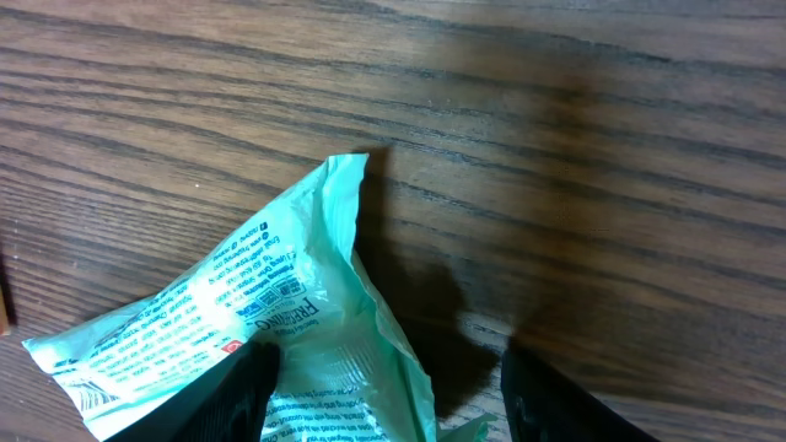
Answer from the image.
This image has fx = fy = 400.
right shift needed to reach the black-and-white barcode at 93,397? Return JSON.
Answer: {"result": false}
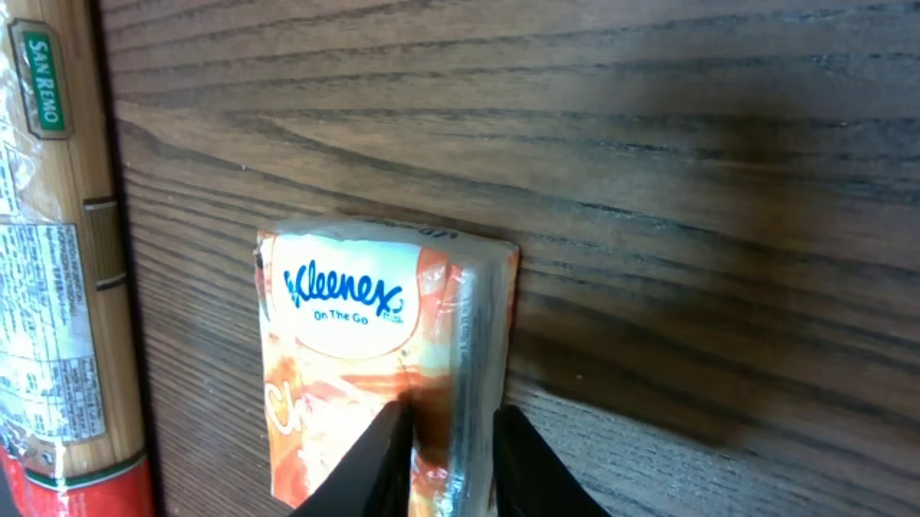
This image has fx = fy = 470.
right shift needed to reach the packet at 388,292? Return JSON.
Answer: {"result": false}
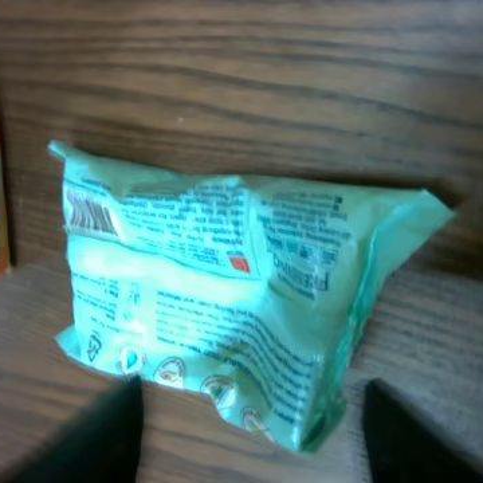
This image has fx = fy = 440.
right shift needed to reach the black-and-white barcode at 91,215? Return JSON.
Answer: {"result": false}
